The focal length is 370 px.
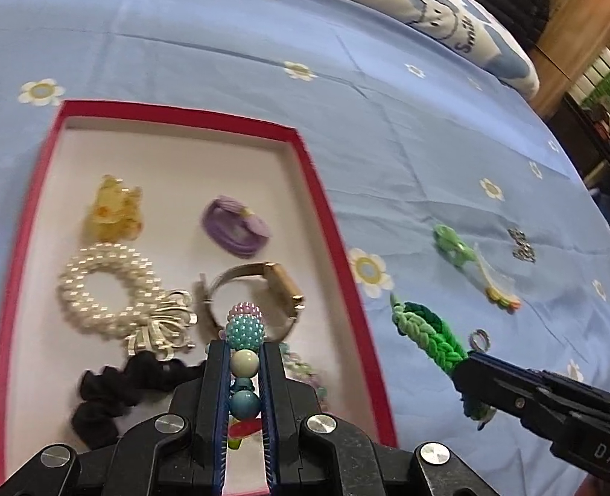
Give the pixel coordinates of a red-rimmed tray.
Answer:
(319, 201)

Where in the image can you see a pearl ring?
[106, 292]

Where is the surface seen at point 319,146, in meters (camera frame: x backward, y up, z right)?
(-0.380, 0.105, 0.017)

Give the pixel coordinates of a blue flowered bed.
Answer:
[200, 42]

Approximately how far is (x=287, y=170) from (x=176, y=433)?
28.8 cm

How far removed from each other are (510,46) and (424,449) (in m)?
1.407

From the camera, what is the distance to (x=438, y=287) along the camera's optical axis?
33.8 centimetres

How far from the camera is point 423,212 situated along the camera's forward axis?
396 mm

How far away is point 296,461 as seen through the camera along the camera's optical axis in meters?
0.068

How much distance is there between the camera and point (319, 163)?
36.3 cm

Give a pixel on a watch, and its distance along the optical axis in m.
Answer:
(254, 292), 0.247 m

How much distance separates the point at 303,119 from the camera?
397 mm

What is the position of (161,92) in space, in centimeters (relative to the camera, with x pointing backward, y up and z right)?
(-32.8, 15.7, -13.7)

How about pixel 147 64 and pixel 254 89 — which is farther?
pixel 254 89

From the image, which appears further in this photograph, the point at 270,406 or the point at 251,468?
the point at 251,468

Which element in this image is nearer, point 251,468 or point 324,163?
point 251,468

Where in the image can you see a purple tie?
(234, 224)

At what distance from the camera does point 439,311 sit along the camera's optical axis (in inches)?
12.55

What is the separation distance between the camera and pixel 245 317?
0.125 m

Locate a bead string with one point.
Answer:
(245,344)

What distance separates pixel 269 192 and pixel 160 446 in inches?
10.22

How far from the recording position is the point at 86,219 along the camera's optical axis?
220mm

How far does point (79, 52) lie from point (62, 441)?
0.385 meters
